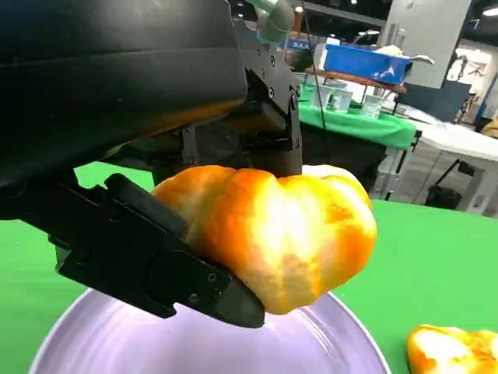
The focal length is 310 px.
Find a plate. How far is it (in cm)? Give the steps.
Location: (116, 346)
Edge pixels: (50, 331), (367, 331)
Apparent size = 367 - 50 = 317 px
Real size ≈ 18.5 cm
Depth = focal length * real size / apparent size = 310 * 18.5 / 317 = 18.1 cm
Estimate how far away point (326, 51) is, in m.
0.903
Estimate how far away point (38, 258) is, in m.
0.249
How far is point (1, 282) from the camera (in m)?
0.219
